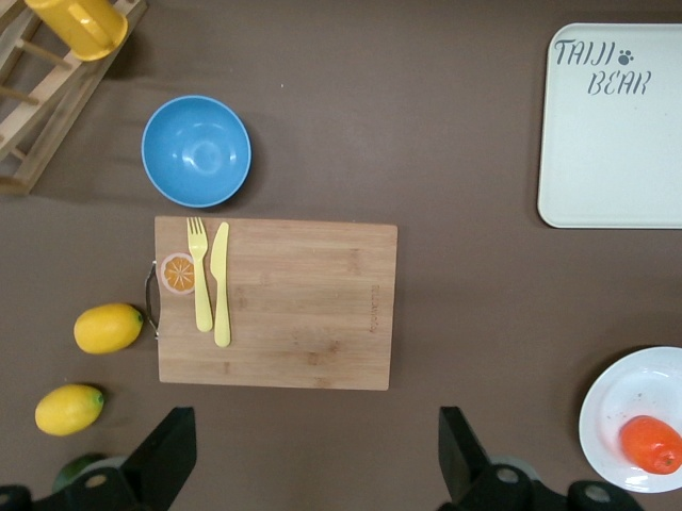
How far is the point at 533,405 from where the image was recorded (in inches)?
24.24

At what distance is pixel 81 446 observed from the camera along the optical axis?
61.6 cm

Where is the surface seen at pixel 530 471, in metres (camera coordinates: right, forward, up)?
(0.283, 0.625, -0.323)

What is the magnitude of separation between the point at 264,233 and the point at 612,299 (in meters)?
0.51

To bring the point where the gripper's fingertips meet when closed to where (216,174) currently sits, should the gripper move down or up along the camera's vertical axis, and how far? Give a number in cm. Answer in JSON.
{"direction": "up", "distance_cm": 17.8}

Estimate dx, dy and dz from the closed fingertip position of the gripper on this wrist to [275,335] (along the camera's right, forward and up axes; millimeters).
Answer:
(-87, 420, -45)

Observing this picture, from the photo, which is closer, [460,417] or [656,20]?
[460,417]

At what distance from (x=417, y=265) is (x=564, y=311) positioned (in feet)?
0.74

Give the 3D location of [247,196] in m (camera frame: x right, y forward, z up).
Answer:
(-0.134, 0.571, 0.088)

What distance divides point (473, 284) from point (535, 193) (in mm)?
154

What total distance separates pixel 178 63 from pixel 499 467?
603 mm

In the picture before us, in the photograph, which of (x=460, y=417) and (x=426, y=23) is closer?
(x=460, y=417)

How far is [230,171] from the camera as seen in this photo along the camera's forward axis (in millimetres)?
550

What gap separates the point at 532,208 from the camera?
577mm

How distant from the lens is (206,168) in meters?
0.56

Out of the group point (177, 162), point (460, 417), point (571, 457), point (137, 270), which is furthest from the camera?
point (571, 457)

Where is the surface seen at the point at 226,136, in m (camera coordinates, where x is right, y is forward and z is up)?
(-0.156, 0.544, 0.163)

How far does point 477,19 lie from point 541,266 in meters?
0.35

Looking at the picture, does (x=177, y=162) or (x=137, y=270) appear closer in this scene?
(x=177, y=162)

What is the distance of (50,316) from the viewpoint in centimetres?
59.0

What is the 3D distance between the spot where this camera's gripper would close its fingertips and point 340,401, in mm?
471

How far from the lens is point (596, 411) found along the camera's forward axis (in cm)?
60.9

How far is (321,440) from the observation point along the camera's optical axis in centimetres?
61.9

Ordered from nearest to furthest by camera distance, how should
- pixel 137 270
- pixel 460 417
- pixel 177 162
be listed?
pixel 460 417 < pixel 177 162 < pixel 137 270

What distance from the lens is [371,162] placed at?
56.7 centimetres

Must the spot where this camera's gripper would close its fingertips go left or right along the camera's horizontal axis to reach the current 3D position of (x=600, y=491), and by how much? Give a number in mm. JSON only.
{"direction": "right", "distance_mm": 69}

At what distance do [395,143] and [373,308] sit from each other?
9.05 inches
